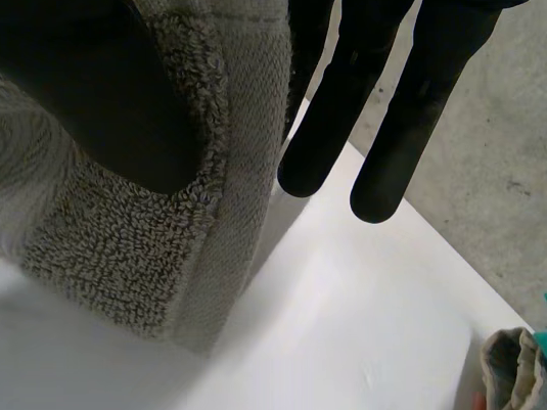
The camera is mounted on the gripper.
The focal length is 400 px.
[INFO] depth order the point at (371, 389) vs the point at (319, 233) - farther: the point at (319, 233)
[INFO] more remote of the point at (21, 373) and the point at (445, 153): the point at (445, 153)
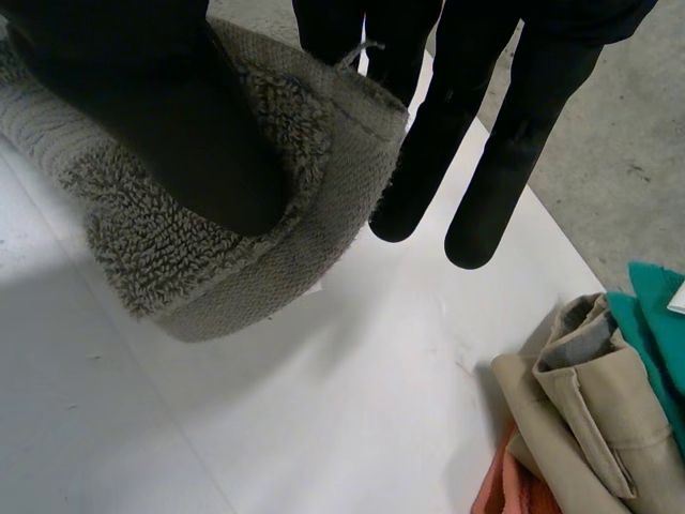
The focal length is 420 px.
[INFO] depth order the point at (47, 362) vs the point at (361, 256) - farther: the point at (361, 256)
[INFO] more remote of the point at (245, 467) and the point at (537, 431): the point at (537, 431)
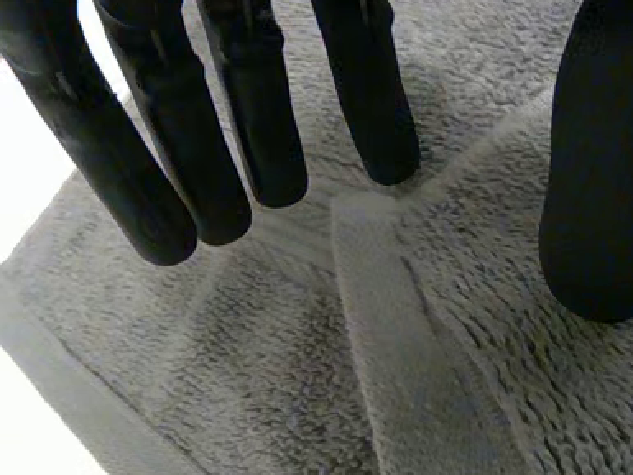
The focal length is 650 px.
[INFO] depth order the point at (78, 199) vs the point at (517, 28) - farther: the point at (78, 199)
[INFO] more remote of the point at (175, 327) and the point at (500, 148): the point at (175, 327)
